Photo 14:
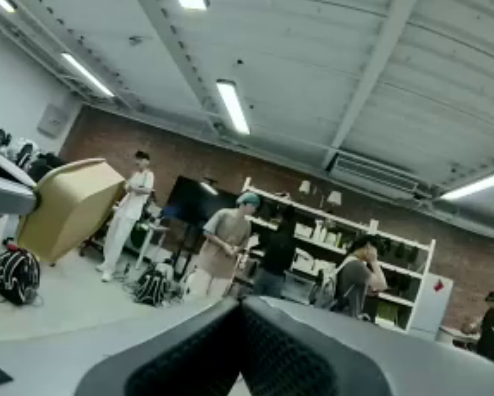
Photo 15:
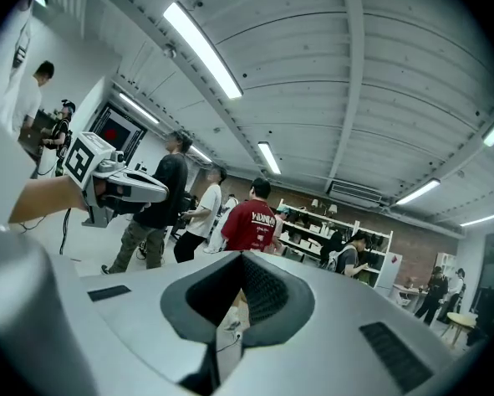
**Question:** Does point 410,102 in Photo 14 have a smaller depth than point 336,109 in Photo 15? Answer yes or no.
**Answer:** No

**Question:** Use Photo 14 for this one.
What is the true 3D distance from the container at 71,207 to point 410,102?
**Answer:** 298 centimeters

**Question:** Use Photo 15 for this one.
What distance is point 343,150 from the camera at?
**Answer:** 176 centimeters

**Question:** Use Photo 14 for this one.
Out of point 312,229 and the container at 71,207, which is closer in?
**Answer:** The container at 71,207

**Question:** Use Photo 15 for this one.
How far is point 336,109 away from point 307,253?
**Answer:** 317 centimeters

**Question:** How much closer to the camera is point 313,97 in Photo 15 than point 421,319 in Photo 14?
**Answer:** 241 centimeters

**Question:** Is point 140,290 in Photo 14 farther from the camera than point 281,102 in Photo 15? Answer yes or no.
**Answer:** Yes

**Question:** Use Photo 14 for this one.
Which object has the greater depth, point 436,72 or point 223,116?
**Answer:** Point 223,116

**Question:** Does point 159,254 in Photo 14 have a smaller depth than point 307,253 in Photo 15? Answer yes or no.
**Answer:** No

